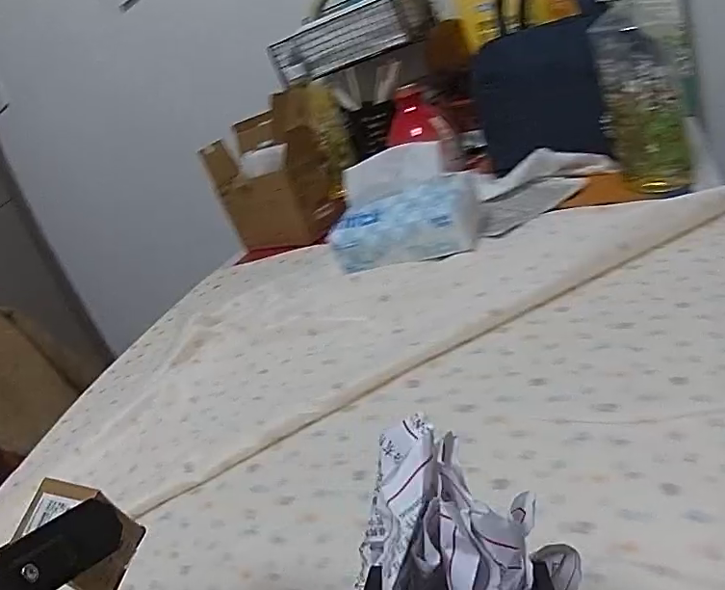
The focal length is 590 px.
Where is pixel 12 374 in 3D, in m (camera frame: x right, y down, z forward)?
(-0.492, 0.081, 0.720)

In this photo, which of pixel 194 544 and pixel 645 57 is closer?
pixel 194 544

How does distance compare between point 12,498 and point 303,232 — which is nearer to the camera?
point 12,498

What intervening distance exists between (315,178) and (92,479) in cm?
47.0

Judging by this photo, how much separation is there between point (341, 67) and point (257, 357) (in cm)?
62.4

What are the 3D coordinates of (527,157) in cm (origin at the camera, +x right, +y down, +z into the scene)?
(18.6, -16.7, 66.7)

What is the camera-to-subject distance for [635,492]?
251mm

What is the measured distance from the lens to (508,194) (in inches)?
26.23

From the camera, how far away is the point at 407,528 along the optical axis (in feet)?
0.340

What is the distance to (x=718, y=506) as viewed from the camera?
0.732ft

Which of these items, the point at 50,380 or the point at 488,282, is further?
the point at 50,380

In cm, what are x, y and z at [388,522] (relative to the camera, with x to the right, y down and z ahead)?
(0.5, 4.4, 11.0)

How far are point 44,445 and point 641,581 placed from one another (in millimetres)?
592

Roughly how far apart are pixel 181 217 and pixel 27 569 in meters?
1.443

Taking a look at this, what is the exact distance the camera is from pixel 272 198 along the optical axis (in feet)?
2.530

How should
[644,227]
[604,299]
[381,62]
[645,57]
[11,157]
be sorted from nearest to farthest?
[604,299]
[644,227]
[645,57]
[381,62]
[11,157]

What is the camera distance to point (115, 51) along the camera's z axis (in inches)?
51.70

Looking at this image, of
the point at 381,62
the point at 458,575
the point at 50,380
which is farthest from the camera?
the point at 381,62

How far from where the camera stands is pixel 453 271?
19.96 inches

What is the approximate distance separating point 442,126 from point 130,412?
1.664 ft

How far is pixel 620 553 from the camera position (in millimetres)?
225

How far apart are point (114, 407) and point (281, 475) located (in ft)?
0.980

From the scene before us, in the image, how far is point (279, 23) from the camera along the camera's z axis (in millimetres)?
1109
